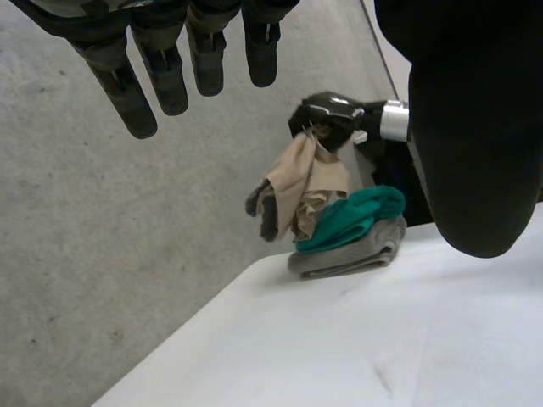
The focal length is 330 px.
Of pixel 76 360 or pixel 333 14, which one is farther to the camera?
pixel 333 14

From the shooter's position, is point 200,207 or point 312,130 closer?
point 312,130

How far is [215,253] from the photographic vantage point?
34.61 inches

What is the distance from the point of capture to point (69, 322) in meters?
0.588

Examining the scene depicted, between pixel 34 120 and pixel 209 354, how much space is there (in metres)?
0.539

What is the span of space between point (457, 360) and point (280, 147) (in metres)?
0.969

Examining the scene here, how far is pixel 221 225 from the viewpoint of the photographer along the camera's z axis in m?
0.916

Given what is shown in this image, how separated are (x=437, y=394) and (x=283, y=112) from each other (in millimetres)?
1122

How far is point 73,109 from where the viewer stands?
0.681m

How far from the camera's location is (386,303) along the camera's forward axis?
48.4 cm

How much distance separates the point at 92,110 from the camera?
0.710m

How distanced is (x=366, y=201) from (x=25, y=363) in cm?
62.0

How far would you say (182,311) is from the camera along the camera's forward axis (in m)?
0.766

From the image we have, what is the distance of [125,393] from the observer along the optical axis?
565mm

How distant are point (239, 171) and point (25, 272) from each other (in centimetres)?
60.3

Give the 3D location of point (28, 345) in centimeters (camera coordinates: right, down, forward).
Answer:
(-39.8, 22.7, 53.8)

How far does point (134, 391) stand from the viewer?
56.1 centimetres

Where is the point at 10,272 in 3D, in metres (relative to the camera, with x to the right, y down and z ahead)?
(-0.430, 0.109, 0.542)

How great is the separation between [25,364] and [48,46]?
1.970 ft

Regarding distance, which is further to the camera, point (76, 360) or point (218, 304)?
point (218, 304)

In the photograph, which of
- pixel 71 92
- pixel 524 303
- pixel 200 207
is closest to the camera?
pixel 524 303

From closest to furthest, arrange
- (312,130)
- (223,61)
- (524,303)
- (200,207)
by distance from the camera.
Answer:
(524,303) < (312,130) < (200,207) < (223,61)

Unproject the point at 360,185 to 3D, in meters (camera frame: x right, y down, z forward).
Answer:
(0.445, -0.107, 1.689)
